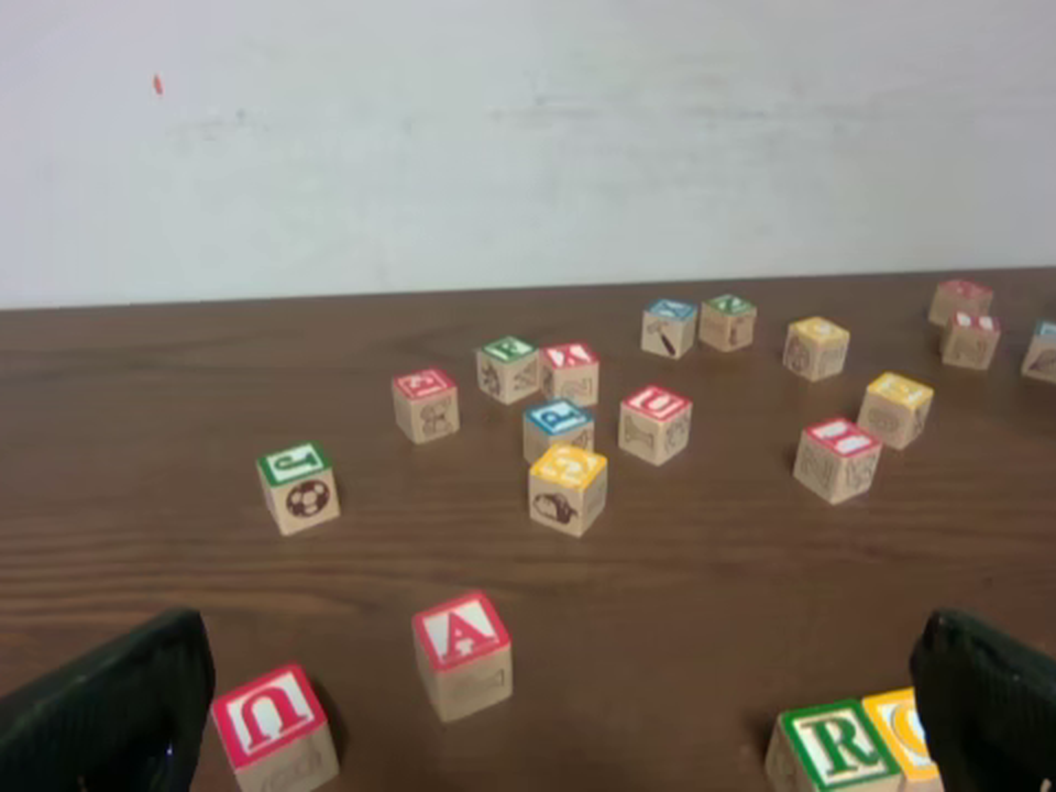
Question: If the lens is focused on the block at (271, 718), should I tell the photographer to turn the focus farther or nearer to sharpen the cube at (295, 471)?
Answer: Farther

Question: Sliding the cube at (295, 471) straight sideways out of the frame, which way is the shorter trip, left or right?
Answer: Left

